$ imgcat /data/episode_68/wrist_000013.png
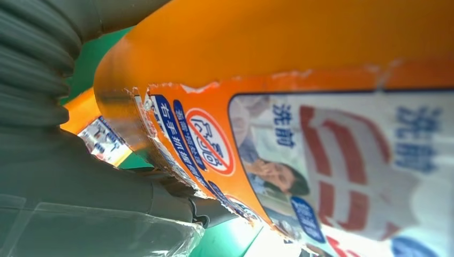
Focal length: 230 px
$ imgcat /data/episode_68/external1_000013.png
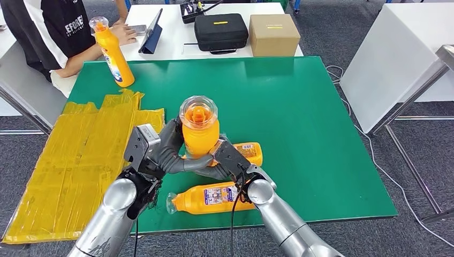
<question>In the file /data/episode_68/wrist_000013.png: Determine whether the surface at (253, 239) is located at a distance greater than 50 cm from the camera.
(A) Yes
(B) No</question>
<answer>(A) Yes</answer>
